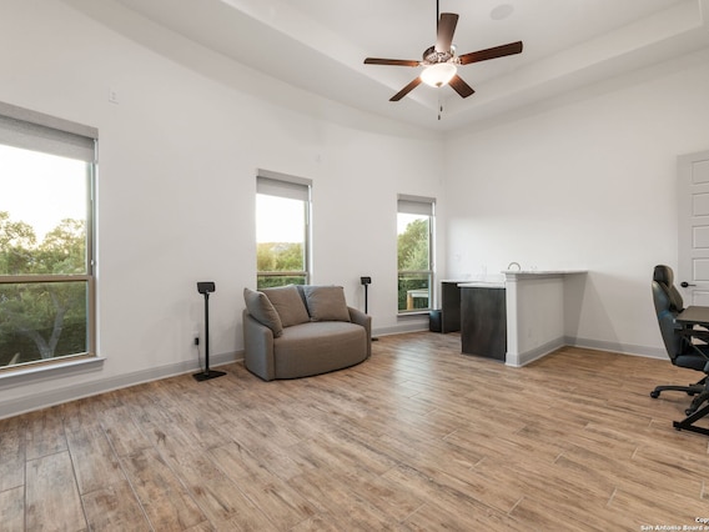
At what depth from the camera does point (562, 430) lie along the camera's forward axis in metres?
2.45

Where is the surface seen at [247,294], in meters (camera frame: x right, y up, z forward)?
(-1.25, -0.33, 3.90)

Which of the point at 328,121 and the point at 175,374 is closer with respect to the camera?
the point at 175,374

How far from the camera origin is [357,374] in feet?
12.5

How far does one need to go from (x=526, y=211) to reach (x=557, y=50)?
7.50 ft

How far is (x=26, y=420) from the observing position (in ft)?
8.60

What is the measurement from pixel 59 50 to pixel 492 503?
15.6 feet

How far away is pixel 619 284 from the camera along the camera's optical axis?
4.75 metres

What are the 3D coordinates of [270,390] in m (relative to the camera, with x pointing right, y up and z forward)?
(-0.83, -1.22, 3.29)

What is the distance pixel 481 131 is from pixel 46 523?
7031 millimetres

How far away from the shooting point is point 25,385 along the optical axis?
108 inches

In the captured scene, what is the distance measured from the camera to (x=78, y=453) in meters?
2.13

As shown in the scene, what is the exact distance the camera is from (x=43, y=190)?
3.02m

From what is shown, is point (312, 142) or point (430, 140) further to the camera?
point (430, 140)

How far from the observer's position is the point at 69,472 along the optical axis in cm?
193

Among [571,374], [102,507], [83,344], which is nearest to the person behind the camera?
[102,507]

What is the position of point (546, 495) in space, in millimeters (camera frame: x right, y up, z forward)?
(983, -1178, 1744)

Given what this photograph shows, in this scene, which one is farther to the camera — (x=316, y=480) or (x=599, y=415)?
(x=599, y=415)

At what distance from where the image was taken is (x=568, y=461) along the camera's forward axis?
205 centimetres

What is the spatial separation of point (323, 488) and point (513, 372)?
2.81 meters

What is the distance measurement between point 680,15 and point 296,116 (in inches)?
185

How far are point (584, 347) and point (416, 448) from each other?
4.08m

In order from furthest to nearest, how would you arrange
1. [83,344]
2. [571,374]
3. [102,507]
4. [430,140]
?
[430,140], [571,374], [83,344], [102,507]
